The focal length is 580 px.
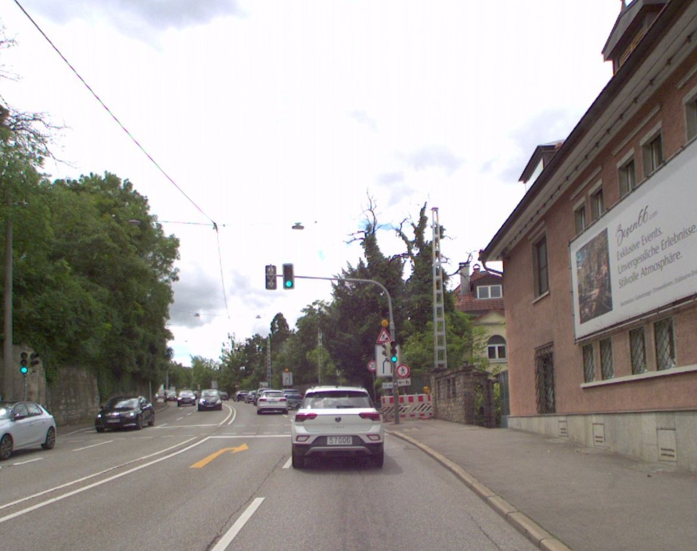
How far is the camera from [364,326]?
33.6m

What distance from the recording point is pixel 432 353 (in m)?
29.7

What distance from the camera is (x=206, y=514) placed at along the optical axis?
22.5ft

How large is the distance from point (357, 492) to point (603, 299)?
620 cm

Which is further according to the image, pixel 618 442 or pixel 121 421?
pixel 121 421

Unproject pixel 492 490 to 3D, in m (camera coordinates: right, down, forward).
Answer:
(2.01, 2.94, 7.62)

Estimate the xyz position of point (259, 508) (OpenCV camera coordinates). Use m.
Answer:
(-1.19, 3.04, 7.23)

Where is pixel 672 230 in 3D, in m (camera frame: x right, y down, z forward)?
(4.83, -0.62, 8.90)

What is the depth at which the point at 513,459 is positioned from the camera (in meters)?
10.4

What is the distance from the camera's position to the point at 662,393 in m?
9.00

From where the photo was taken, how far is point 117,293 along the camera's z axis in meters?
33.3

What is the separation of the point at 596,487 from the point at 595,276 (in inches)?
212

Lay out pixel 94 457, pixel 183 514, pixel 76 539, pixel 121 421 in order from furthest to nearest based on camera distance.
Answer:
1. pixel 121 421
2. pixel 94 457
3. pixel 183 514
4. pixel 76 539

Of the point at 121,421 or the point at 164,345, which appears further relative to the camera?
the point at 164,345

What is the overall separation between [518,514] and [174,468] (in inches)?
294

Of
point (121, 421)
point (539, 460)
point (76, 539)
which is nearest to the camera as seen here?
point (76, 539)

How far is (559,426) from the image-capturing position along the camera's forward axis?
13.2m

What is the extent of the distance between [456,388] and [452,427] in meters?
2.36

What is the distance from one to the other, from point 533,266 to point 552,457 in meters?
6.47

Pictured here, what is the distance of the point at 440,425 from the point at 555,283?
318 inches

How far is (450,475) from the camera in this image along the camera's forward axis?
9611 millimetres

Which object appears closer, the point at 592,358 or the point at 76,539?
the point at 76,539

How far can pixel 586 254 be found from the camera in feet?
39.5
